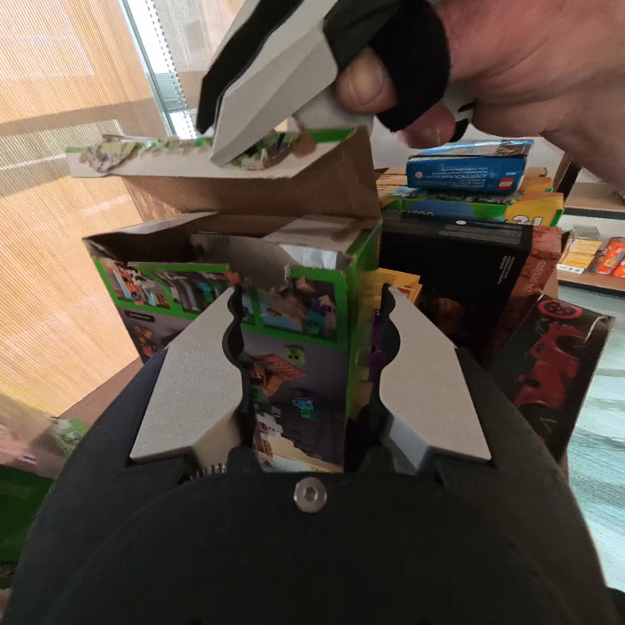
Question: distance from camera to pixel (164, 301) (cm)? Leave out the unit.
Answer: 17.7

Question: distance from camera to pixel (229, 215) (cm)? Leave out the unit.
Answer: 18.5

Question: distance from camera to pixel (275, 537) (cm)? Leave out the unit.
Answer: 4.4

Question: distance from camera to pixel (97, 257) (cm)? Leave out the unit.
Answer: 18.1

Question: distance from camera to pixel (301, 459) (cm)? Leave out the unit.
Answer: 22.0

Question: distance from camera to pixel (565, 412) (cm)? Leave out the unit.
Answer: 18.0

